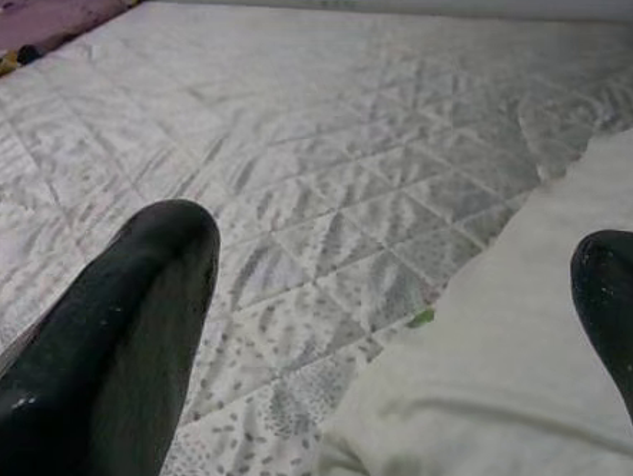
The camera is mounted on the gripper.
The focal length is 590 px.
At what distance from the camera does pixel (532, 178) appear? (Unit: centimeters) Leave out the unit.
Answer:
78.5
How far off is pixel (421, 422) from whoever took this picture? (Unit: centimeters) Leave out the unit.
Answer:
36.6
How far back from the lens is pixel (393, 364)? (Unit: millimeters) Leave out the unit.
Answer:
413
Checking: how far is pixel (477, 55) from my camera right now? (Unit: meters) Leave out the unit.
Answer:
1.159
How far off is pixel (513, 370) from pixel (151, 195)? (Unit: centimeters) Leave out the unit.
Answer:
55.3
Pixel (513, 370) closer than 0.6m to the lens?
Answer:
yes
